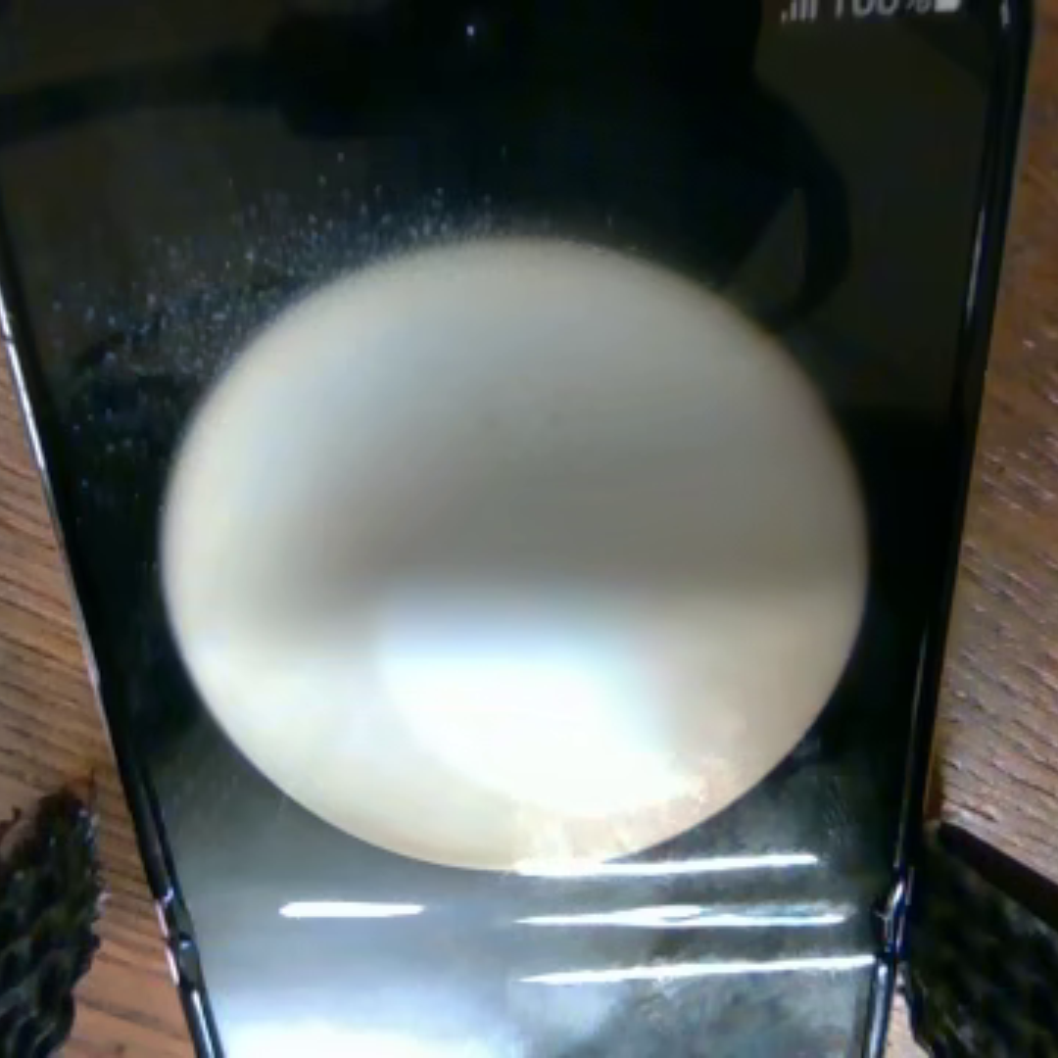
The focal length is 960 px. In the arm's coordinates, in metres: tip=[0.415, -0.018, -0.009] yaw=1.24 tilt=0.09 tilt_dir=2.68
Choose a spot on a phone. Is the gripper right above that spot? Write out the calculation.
Phone: pixel (221, 148)
Where the gripper would land: (502, 868)
Offset right in the image ≈ -0.022 m
Offset up in the image ≈ 0.067 m
Image right, in the arm's axes = (cos(yaw), sin(yaw)) = (cos(1.24), sin(1.24)) = (0.325, 0.946)
Image up, in the arm's axes = (-sin(yaw), cos(yaw)) = (-0.946, 0.325)
Move = offset right · image right + offset up · image up = -0.022 · (0.325, 0.946) + 0.067 · (-0.946, 0.325) = (-0.071, 0.001) m
New position = tip + move = (0.415, -0.018) + (-0.071, 0.001) = (0.344, -0.017) m
Distance to move = √((-0.071)² + 0.001²) = 0.071 m
Lined up (within 0.02 m)? 0.071 ≥ 0.02, so no
